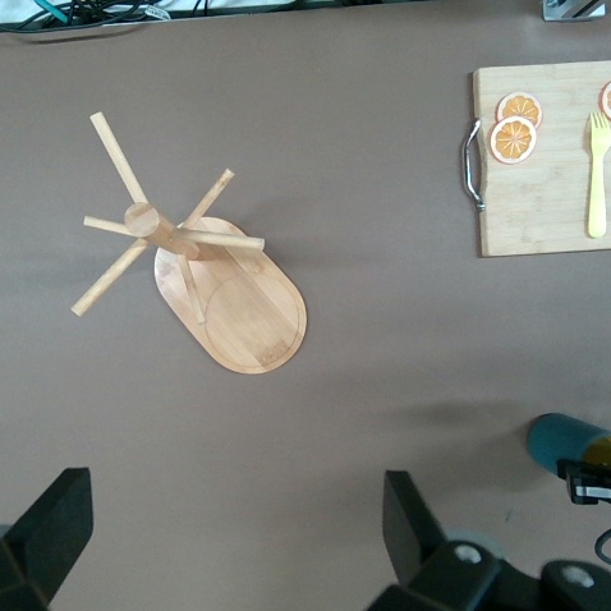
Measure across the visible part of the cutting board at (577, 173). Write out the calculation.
Real size ~ 23.9 cm
Endpoints: (572, 62), (582, 250)
Size in pixels = sqrt((582 - 572)**2 + (250 - 62)**2) = 188 px
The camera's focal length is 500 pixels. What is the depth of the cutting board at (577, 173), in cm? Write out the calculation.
Depth = focal length * real size / size in pixels = 500 * 23.9 / 188 = 63.6 cm
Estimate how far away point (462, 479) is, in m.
0.660
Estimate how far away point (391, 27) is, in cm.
63.0
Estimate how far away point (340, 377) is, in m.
0.646
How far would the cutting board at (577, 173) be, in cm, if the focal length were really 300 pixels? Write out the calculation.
Depth = focal length * real size / size in pixels = 300 * 23.9 / 188 = 38.1 cm
